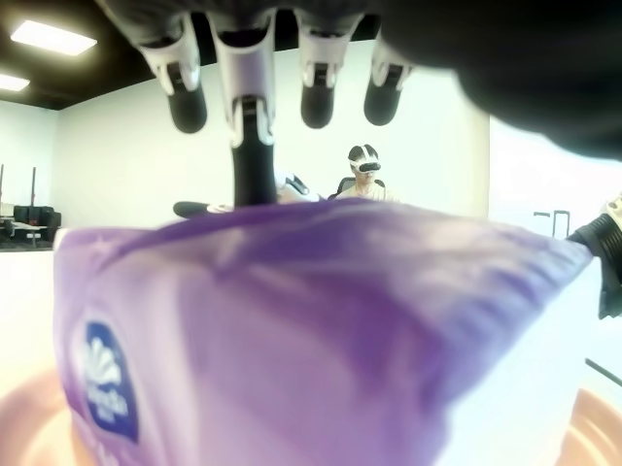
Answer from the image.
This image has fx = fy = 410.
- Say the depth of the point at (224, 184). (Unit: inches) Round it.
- Approximately 163in.
